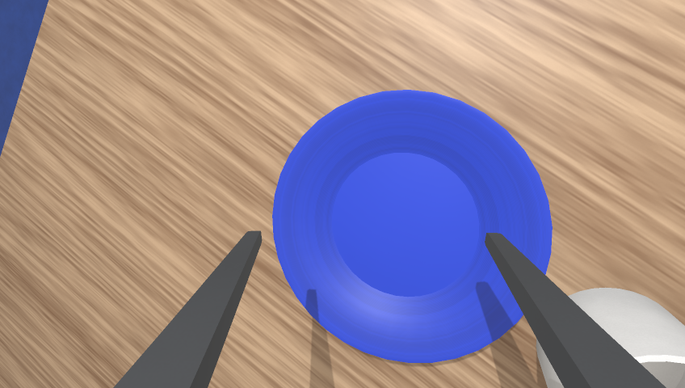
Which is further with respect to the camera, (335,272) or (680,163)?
(335,272)

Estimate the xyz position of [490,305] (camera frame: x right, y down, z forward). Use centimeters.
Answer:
(9.5, 7.1, 24.4)

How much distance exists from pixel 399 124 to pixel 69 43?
31.1 cm

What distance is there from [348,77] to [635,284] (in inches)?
8.84

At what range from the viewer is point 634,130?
8.66 inches

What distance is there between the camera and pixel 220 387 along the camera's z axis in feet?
1.130

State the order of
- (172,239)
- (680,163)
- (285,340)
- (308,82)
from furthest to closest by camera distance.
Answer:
1. (172,239)
2. (285,340)
3. (308,82)
4. (680,163)

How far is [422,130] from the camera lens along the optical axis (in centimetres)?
24.6

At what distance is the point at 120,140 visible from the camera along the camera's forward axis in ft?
1.112

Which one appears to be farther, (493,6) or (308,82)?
(308,82)

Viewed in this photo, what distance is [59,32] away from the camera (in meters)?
0.343

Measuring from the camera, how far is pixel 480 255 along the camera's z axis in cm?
25.1

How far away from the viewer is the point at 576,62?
224 mm

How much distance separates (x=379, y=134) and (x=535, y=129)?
0.097 m

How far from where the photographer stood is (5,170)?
39.2 centimetres

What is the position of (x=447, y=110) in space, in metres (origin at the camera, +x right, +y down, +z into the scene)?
(0.064, -0.051, 0.231)

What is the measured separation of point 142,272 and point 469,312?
28.9 centimetres
